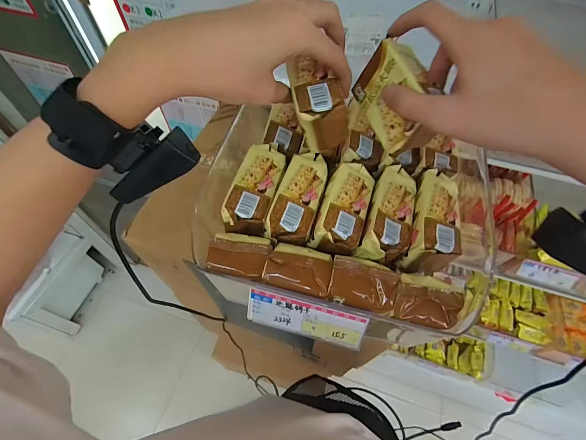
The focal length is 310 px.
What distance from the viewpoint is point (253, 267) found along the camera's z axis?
0.913 feet

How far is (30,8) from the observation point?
109.0 cm

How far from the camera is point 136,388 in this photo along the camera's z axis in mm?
1460

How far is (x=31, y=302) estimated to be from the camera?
1.297m

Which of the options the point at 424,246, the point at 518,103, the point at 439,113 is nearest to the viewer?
the point at 518,103

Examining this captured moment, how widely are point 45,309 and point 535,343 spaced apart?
1.849 m

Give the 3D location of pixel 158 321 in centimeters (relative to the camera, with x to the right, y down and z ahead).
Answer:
(-68.4, 51.8, 155.8)

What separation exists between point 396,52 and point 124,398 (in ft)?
5.808

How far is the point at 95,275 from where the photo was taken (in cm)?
159.4

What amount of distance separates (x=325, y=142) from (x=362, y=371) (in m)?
1.480

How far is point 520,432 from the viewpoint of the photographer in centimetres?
140.2

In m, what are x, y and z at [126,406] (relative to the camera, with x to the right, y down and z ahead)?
(-0.777, 0.871, 1.425)

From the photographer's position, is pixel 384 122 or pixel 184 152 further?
pixel 384 122

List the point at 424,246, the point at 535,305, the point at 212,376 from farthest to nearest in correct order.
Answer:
1. the point at 212,376
2. the point at 535,305
3. the point at 424,246

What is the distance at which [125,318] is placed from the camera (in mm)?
1736

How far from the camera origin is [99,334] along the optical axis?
5.395 feet

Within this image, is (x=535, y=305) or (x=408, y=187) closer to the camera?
(x=408, y=187)

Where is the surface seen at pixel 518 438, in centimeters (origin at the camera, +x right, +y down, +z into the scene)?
(104.0, 100.8, 140.8)

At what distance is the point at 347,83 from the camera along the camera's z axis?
0.270 metres

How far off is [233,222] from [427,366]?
109.3cm

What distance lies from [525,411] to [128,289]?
207.8cm

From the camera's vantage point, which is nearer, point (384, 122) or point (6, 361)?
point (6, 361)

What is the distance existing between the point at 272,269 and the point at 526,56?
232 millimetres
